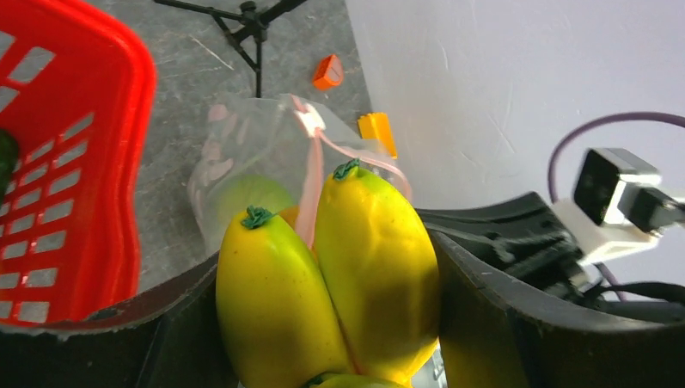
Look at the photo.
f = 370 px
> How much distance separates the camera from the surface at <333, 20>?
740 millimeters, roughly.
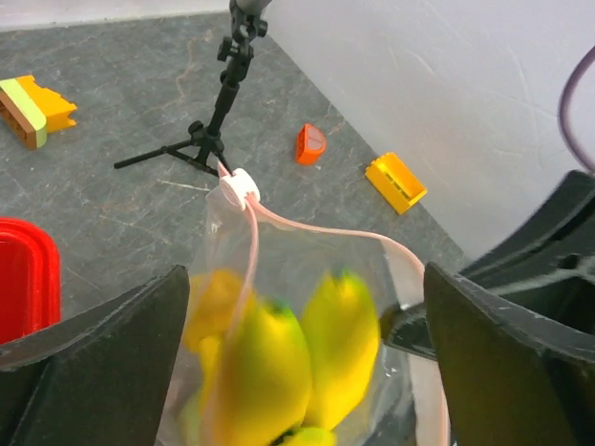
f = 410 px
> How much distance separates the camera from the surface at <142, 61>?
642 millimeters, roughly.
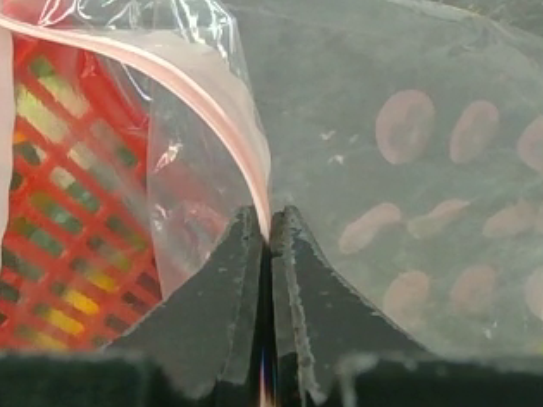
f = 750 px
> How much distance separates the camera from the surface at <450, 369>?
35 millimeters, roughly.
